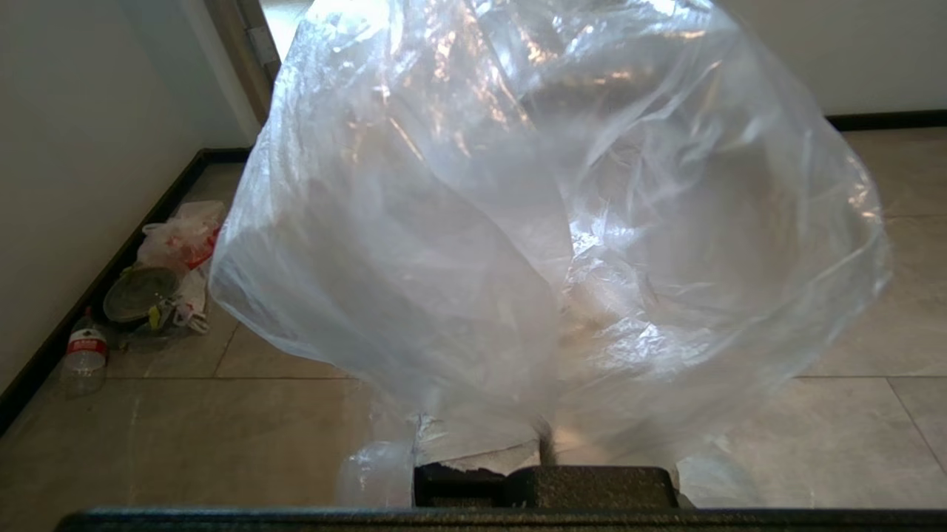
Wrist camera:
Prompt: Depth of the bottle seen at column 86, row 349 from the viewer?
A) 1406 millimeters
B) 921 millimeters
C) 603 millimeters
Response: B)

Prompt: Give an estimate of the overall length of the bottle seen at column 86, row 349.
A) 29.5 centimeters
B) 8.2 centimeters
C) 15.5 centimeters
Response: C)

